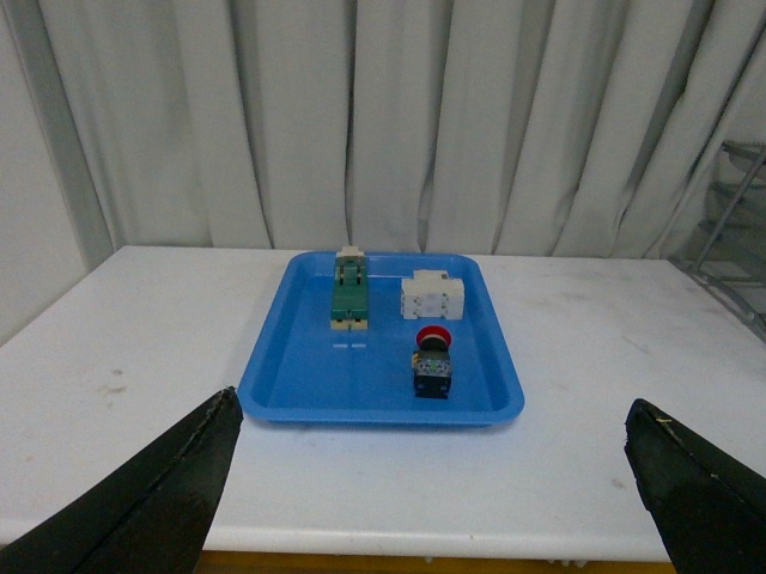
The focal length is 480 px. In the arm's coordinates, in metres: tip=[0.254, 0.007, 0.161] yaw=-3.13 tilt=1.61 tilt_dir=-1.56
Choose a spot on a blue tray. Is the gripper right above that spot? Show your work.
Blue tray: at (309, 373)
Going straight down, the gripper lands: below the picture
Gap right in the picture ≈ -0.078 m
Gap up in the picture ≈ 0.329 m
Picture right, in the arm's axes = (cos(yaw), sin(yaw)) = (cos(-3.13), sin(-3.13)) = (-1.000, -0.012)
Picture up, in the arm's axes = (-sin(yaw), cos(yaw)) = (0.012, -1.000)
Move = gap right × picture right + gap up × picture up = -0.078 × (-1.000, -0.012) + 0.329 × (0.012, -1.000) = (0.082, -0.328) m
Target = tip + move = (0.254, 0.007) + (0.082, -0.328) = (0.336, -0.321) m
Length of the move = √(0.082² + (-0.328)²) = 0.338 m
Lined up (within 0.02 m)? 0.338 ≥ 0.02, so no
